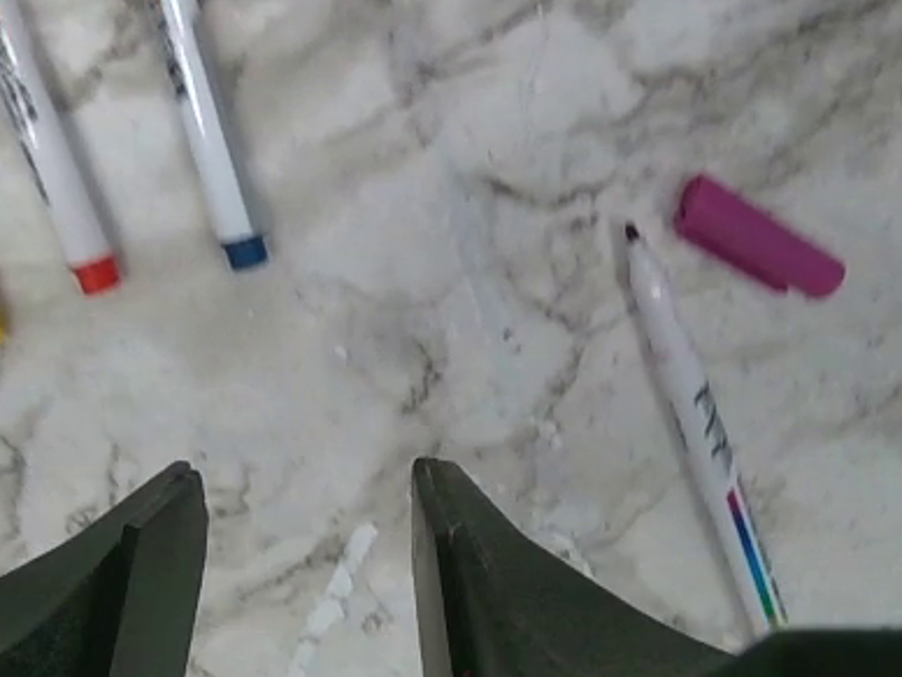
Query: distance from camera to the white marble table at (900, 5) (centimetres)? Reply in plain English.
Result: The white marble table at (900, 5) has a depth from the camera of 19.8 cm.
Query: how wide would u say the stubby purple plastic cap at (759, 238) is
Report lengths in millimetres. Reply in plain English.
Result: Width-wise, the stubby purple plastic cap at (759, 238) comes in at 14 mm.
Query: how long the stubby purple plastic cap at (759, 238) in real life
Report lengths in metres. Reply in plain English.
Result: In the real world, the longest dimension of the stubby purple plastic cap at (759, 238) is about 0.043 m.
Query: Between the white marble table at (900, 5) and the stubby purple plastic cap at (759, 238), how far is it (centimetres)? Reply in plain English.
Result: The direct distance between the stubby purple plastic cap at (759, 238) and the white marble table at (900, 5) works out to 5.9 cm.
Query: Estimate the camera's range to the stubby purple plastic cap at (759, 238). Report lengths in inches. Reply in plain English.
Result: The camera sees the stubby purple plastic cap at (759, 238) at a depth of 8.0 in.
